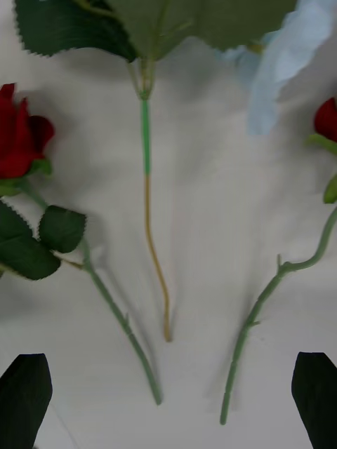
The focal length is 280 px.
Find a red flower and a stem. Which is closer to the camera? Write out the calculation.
Red flower: at (326, 121), depth ≈ 16.0 cm
Stem: at (323, 243), depth ≈ 19.6 cm
Compare the depths: 16.0 < 19.6
Closer to the camera: red flower
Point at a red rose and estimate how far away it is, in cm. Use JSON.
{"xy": [21, 139], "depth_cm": 16.1}
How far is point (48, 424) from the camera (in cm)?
31.7
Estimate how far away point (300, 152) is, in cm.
17.9
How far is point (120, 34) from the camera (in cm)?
14.5
